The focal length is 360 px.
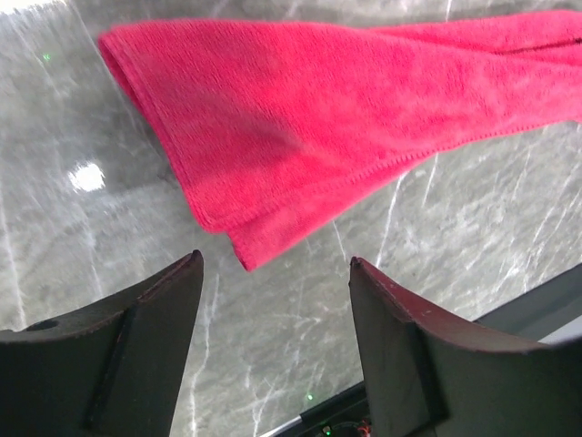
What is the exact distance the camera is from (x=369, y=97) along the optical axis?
190 mm

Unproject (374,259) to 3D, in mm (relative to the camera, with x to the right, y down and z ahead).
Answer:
(67, 31, 281)

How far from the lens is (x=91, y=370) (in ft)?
0.223

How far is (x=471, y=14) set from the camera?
0.210 metres

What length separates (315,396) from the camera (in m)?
0.344

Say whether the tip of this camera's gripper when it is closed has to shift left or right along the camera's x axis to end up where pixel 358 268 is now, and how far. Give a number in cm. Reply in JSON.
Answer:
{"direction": "right", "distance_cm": 3.2}

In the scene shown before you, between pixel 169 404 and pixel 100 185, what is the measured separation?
0.114m

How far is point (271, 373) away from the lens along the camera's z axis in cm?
30.0

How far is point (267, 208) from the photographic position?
0.210 meters

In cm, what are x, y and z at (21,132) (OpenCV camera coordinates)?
(-11.7, -3.8, 15.3)

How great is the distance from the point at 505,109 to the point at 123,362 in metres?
0.248

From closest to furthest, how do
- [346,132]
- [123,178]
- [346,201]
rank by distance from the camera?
[123,178] < [346,132] < [346,201]

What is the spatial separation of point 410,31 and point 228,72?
10.3 cm

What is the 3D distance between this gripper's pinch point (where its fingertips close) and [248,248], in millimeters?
67

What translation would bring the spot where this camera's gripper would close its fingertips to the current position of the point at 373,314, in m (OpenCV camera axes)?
(0.032, 0.011, -0.040)

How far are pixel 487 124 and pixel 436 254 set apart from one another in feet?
0.402

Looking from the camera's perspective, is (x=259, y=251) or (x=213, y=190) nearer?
(x=213, y=190)

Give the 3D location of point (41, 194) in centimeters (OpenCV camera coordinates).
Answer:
(-11.8, -1.3, 16.8)

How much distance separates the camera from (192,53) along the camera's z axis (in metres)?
0.149

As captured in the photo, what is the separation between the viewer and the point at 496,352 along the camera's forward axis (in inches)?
1.73

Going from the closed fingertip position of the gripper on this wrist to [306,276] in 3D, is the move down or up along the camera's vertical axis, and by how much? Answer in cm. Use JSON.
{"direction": "down", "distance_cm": 2.3}

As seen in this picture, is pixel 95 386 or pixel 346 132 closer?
pixel 95 386

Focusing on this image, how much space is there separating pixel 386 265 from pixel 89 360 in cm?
25.3

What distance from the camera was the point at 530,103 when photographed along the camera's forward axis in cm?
22.7

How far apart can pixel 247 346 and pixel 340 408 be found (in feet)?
0.510

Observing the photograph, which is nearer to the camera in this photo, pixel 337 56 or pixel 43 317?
pixel 337 56

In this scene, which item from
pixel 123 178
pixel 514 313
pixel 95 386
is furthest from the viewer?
pixel 514 313
